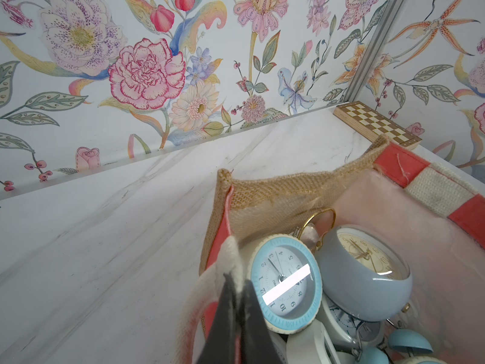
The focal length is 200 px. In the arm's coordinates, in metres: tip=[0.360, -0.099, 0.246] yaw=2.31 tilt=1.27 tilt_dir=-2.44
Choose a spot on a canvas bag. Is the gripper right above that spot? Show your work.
Canvas bag: at (465, 248)
Going straight down, the gripper lands at: (239, 292)
Error right in the image ~ 0.197 m
Error up in the image ~ 0.049 m
Image right, in the arm's axes = (cos(yaw), sin(yaw)) = (cos(2.31), sin(2.31)) = (-0.674, 0.739)
Image up, in the arm's axes = (-sin(yaw), cos(yaw)) = (-0.739, -0.674)
Move = error right * image right + error up * image up = 0.197 * (-0.674, 0.739) + 0.049 * (-0.739, -0.674) = (-0.169, 0.113) m
Target = tip + move = (0.360, -0.099) + (-0.169, 0.113) = (0.191, 0.014) m
Distance to move = sqrt((-0.169)**2 + 0.113**2) = 0.203 m
Lined up (within 0.02 m)? 0.203 >= 0.02, so no
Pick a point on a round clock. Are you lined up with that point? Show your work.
Round clock: at (366, 276)
Going straight down, the gripper lands at: (239, 292)
Error right in the image ~ 0.119 m
Error up in the image ~ 0.037 m
Image right, in the arm's axes = (cos(yaw), sin(yaw)) = (cos(2.31), sin(2.31)) = (-0.674, 0.739)
Image up, in the arm's axes = (-sin(yaw), cos(yaw)) = (-0.739, -0.674)
Move = error right * image right + error up * image up = 0.119 * (-0.674, 0.739) + 0.037 * (-0.739, -0.674) = (-0.108, 0.063) m
Target = tip + move = (0.360, -0.099) + (-0.108, 0.063) = (0.252, -0.036) m
Distance to move = sqrt((-0.108)**2 + 0.063**2) = 0.125 m
Lined up (within 0.02 m)? 0.125 >= 0.02, so no
